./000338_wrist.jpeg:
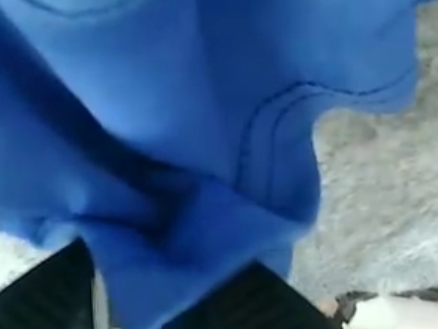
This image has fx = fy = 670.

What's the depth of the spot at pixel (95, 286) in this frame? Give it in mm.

118 millimetres

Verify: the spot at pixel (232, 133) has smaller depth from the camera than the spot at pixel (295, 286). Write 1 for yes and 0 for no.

1

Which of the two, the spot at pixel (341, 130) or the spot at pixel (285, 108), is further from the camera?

the spot at pixel (341, 130)

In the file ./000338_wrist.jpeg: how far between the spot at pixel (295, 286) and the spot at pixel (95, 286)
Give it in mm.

99 millimetres

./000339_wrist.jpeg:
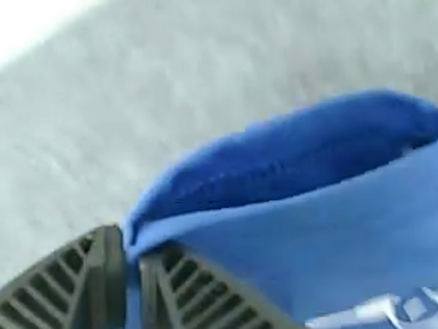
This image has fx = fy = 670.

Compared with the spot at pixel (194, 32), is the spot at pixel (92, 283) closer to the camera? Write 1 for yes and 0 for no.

1

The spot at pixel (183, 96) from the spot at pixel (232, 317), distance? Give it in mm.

347 millimetres

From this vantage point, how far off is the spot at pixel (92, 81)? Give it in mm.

462 millimetres

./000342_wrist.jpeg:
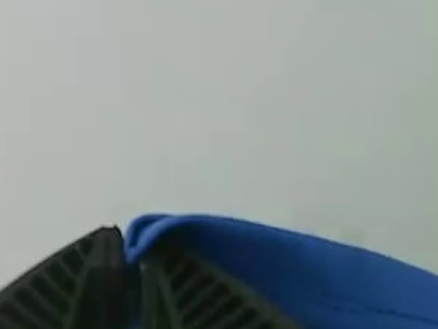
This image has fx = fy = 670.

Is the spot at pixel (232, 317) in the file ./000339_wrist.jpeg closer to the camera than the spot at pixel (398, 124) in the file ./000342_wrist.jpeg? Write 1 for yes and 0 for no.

1

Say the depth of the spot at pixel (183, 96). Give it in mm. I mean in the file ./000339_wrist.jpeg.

444 millimetres

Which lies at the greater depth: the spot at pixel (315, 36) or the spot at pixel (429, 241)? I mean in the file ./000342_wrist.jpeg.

the spot at pixel (429, 241)

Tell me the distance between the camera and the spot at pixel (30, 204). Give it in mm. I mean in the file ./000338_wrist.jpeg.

117 millimetres

